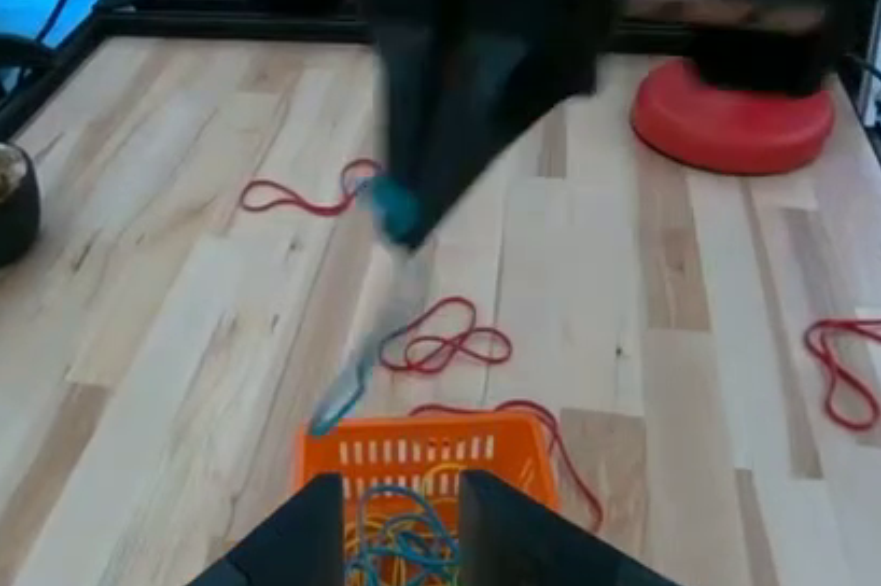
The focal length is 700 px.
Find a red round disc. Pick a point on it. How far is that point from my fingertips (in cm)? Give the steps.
Where the fingertips would meet: at (407, 504), depth ≈ 11.0 cm
Red round disc: at (742, 134), depth ≈ 52.2 cm
Ahead = object depth - fingertip depth = 52.2 - 11.0 = 41.2 cm
Right of the fingertips ≈ 29.1 cm
Down from the fingertips ≈ -20.6 cm
Distance = √(ahead² + right² + down²) = √(41.2² + 29.1² + (-20.6)²) = 54.5 cm
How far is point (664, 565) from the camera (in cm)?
33.5
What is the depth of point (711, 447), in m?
0.376
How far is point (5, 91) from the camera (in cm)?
70.3
